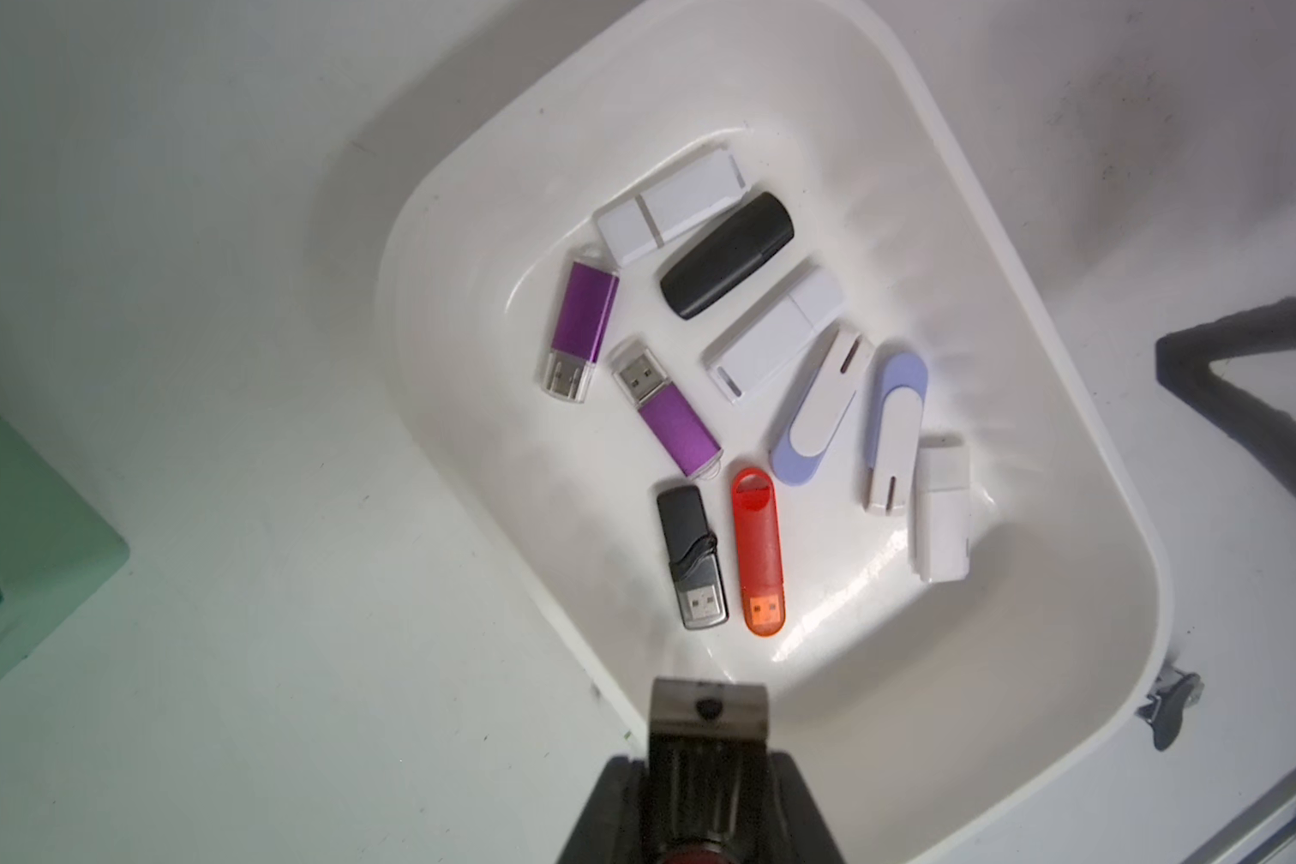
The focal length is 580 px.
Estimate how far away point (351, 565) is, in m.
0.227
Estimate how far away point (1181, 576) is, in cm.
25.0
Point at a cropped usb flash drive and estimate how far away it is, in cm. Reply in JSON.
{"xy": [796, 455], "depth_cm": 22.5}
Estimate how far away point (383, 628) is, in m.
0.232
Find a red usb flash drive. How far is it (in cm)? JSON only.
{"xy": [751, 488], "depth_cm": 22.8}
